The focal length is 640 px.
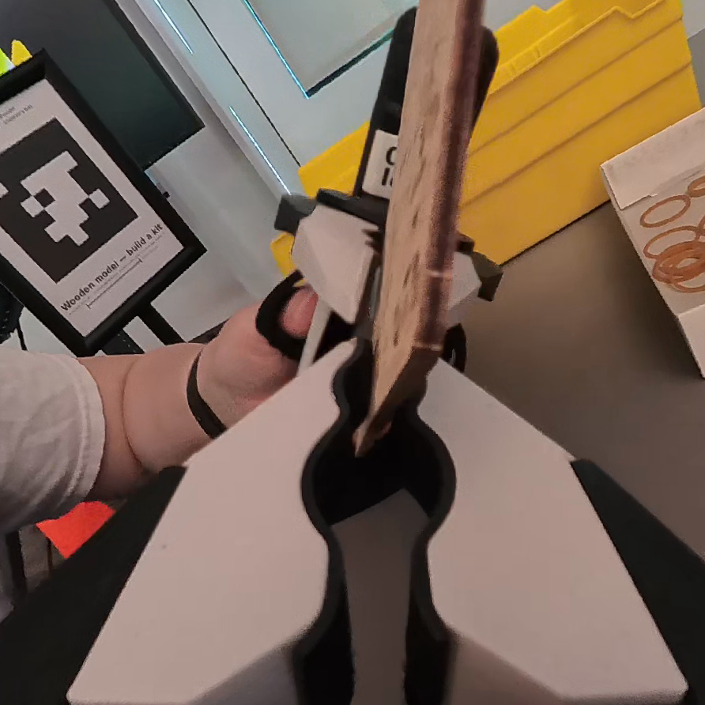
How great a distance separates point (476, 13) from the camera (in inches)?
3.15

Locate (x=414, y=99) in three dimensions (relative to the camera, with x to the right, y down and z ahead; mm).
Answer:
(12, -47, 123)

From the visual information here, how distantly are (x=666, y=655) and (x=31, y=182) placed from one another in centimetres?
90.9

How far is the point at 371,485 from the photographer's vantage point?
1.037 ft

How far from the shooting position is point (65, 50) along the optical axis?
133.2cm

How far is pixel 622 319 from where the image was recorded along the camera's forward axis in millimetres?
313

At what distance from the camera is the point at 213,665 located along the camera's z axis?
2.60 inches

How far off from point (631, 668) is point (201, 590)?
49 mm

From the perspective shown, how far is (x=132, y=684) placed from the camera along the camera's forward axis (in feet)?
0.212

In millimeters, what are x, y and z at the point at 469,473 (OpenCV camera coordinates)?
(17, 18, 92)

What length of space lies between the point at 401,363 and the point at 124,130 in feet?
4.821

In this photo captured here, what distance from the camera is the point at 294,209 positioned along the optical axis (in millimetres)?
233

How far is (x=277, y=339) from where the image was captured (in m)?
0.238

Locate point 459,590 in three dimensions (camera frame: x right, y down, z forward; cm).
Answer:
(1.3, 2.8, 7.3)

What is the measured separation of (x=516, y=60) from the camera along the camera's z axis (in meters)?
0.543
